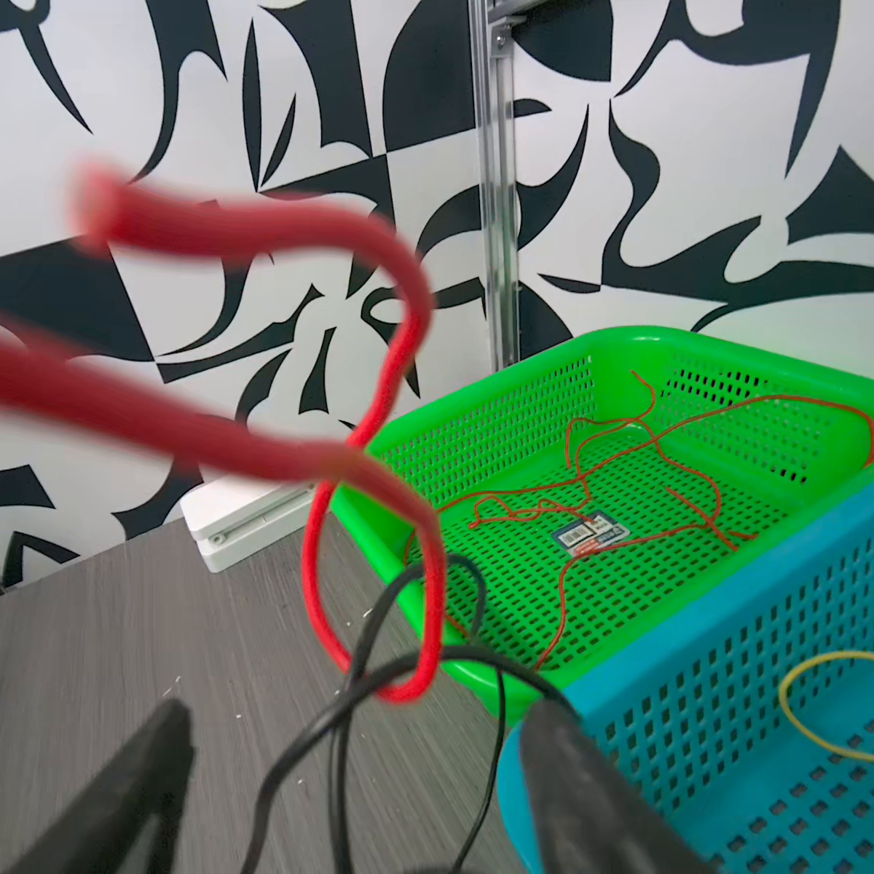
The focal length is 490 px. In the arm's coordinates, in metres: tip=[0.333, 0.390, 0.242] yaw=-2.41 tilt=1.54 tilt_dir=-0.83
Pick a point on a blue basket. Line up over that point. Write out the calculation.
Blue basket: pixel (714, 679)
Spot straight below the gripper: (368, 720)
Error right in the picture: about 0.138 m
Error up in the picture: about 0.095 m
Picture right, in the arm's axes = (cos(yaw), sin(yaw)) = (cos(-2.41), sin(-2.41)) = (-0.744, -0.668)
Picture up, in the arm's axes = (-sin(yaw), cos(yaw)) = (0.668, -0.744)
Move = error right * picture right + error up * picture up = 0.138 * (-0.744, -0.668) + 0.095 * (0.668, -0.744) = (-0.039, -0.163) m
Goal = tip + move = (0.333, 0.390) + (-0.039, -0.163) = (0.294, 0.227) m
Distance to move = sqrt((-0.039)^2 + (-0.163)^2) = 0.168 m
Lined up to begin with (within 0.02 m)? 0.168 >= 0.02, so no
